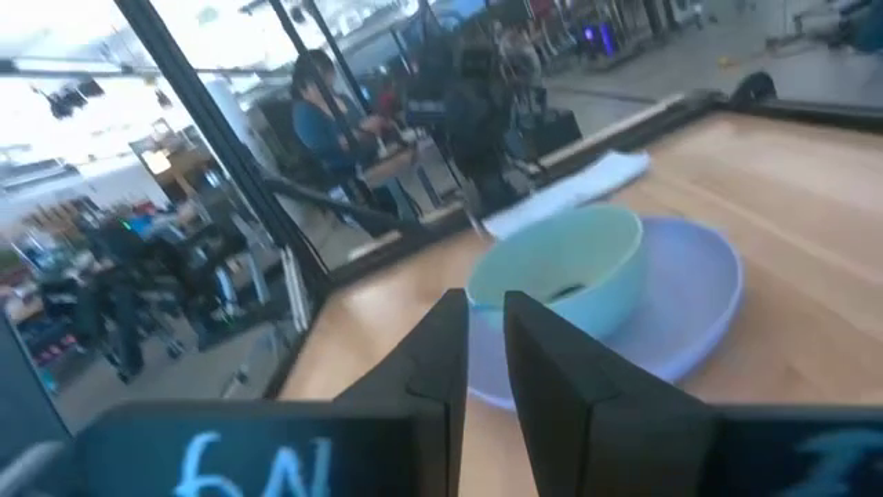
Along the approach axis only, how far from the fingertips to the plate at (667, 338)? Use centimeters. Number only.

20.3

Move the jaws to point at the plate at (667, 338): how far each way? Use centimeters. Number only. Use signs: + is right and up.

+16.2, -13.1

